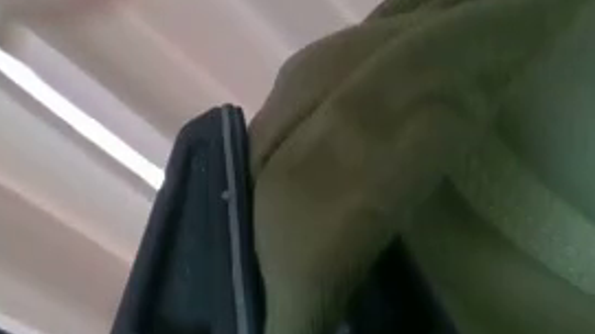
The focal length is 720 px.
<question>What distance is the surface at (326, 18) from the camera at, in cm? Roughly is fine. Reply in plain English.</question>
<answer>The camera is separated from the surface at (326, 18) by 82 cm.</answer>
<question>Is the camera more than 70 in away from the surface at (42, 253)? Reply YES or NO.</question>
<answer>NO</answer>
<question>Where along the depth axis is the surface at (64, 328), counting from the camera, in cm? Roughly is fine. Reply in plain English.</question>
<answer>From the viewpoint of this photo, the surface at (64, 328) is 80 cm away.</answer>
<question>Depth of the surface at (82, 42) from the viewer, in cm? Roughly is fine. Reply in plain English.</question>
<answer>The surface at (82, 42) appears at a camera distance of 67 cm.</answer>
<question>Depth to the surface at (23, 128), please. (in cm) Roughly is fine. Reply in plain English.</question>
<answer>Measured from the camera, the surface at (23, 128) is 66 cm away.</answer>
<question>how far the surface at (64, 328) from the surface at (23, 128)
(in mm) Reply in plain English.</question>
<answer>Between the surface at (64, 328) and the surface at (23, 128), the distance is 262 mm.</answer>
